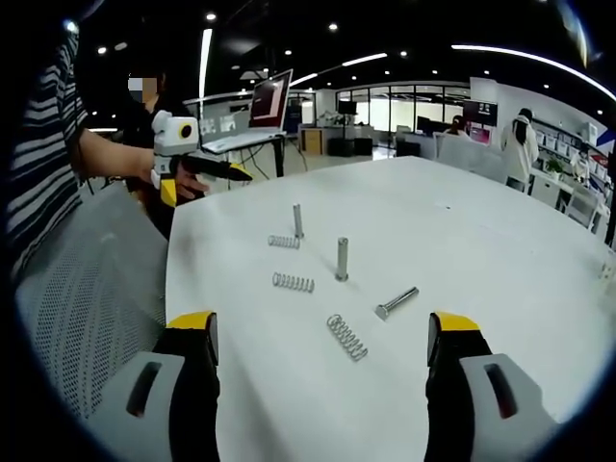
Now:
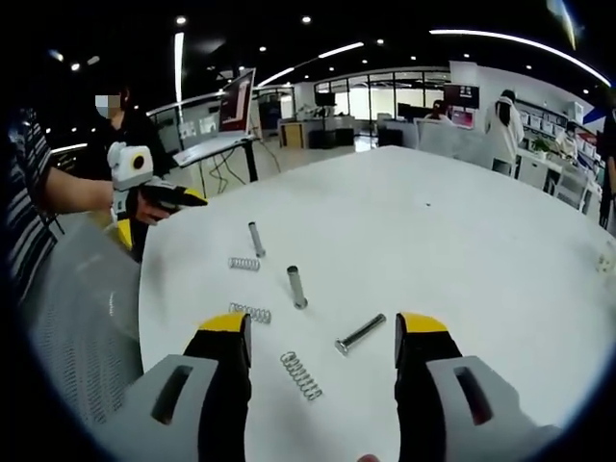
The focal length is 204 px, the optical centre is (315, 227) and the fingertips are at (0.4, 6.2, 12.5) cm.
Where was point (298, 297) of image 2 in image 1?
[341, 270]
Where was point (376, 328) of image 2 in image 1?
[410, 299]
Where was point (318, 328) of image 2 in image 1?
[358, 297]
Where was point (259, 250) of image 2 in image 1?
[298, 232]
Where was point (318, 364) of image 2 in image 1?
[361, 327]
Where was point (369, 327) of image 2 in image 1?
[404, 297]
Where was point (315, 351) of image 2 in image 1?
[358, 316]
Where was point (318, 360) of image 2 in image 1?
[361, 324]
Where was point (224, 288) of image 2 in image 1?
[266, 261]
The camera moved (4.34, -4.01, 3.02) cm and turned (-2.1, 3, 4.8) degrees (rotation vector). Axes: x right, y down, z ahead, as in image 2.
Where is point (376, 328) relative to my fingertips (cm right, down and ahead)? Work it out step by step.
Match in image 1: (410, 299)
Lens distortion: too large to triangulate
Depth ≈ 19.3 cm
Right of the camera ≈ 6.5 cm
Down from the camera ≈ 10.9 cm
Offset = (right, down, depth) - fingertips = (6.5, 10.9, 19.3) - (0.4, 6.2, 12.5) = (6.1, 4.7, 6.8) cm
Between the fingers? no
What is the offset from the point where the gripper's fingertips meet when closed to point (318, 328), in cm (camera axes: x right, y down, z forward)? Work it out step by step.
Match in image 1: (358, 297)
Lens distortion: too large to triangulate
Depth ≈ 20.3 cm
Right of the camera ≈ 0.2 cm
Down from the camera ≈ 11.0 cm
Offset = (right, down, depth) - fingertips = (0.2, 11.0, 20.3) - (0.4, 6.2, 12.5) = (-0.2, 4.8, 7.8) cm
Between the fingers? no
